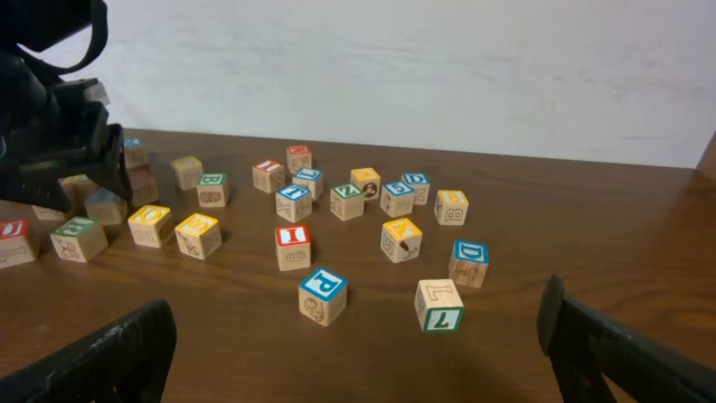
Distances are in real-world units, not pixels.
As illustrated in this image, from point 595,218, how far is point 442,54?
31.1 cm

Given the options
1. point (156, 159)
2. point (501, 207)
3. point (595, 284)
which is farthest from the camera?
point (156, 159)

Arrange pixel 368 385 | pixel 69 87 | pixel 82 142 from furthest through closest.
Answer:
1. pixel 69 87
2. pixel 82 142
3. pixel 368 385

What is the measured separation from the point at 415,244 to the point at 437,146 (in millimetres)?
297

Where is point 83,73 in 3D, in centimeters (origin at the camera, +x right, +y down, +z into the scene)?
(-43.5, -20.3, 57.7)

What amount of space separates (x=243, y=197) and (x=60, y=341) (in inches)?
9.08

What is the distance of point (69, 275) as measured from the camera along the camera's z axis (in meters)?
0.327

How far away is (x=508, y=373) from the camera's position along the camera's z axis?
26.9 centimetres

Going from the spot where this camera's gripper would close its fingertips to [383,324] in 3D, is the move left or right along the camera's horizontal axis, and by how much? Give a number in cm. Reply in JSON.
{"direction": "right", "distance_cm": 2.4}

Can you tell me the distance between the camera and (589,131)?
0.593 m

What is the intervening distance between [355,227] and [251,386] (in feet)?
0.673

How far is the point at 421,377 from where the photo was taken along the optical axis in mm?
263

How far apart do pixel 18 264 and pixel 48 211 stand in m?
0.068

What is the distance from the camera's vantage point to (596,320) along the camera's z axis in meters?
0.077

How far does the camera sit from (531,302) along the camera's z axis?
0.332 m

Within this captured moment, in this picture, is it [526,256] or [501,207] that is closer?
[526,256]

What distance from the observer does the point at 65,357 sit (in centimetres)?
6.5

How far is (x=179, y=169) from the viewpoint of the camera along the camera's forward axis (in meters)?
0.448

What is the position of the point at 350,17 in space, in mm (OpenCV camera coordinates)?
(-5, -263, 522)

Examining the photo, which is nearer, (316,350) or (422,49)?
(316,350)

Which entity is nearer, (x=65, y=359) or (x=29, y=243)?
(x=65, y=359)

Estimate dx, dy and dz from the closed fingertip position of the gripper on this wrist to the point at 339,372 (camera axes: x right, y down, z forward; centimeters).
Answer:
(-1.0, 9.0, 16.8)

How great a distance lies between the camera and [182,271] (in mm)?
340

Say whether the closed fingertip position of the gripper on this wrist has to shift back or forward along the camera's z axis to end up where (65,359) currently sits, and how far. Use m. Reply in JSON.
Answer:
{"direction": "back", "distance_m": 0.030}

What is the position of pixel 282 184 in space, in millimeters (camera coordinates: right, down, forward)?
(-94, -20, 474)

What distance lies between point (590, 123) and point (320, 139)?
1.452 ft

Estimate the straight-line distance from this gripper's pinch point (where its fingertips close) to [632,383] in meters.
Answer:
0.059
